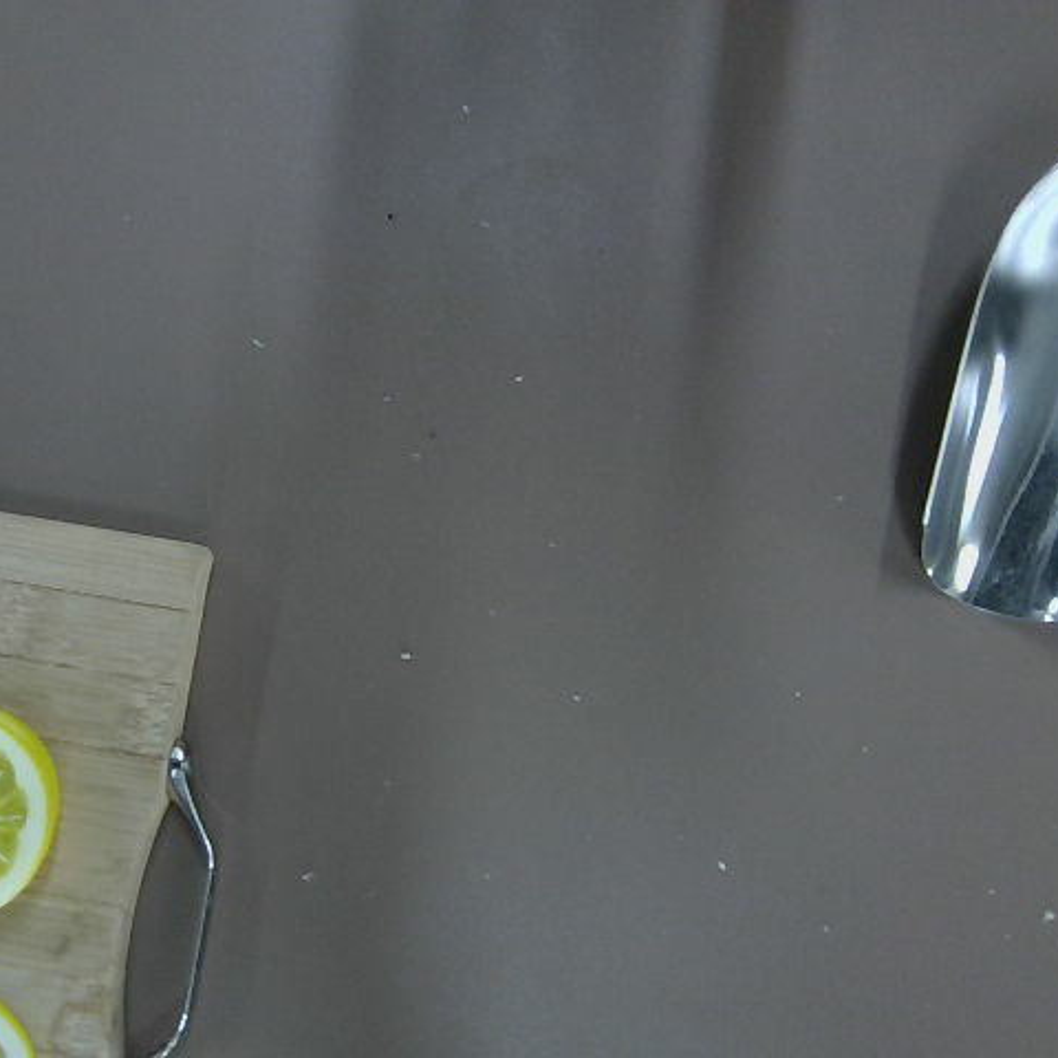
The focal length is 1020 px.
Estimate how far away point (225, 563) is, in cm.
32.6
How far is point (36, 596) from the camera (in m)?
0.311
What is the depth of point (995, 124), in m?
0.334
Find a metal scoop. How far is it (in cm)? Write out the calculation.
Position in the image: (1023, 516)
Edge pixels: (1022, 203), (1022, 618)
Apparent span = 618 - 203 = 415 px
Actual span ≈ 12.2 cm
Distance from the camera = focal length × actual span / apparent span = 1020 × 12.2 / 415 = 30.0 cm
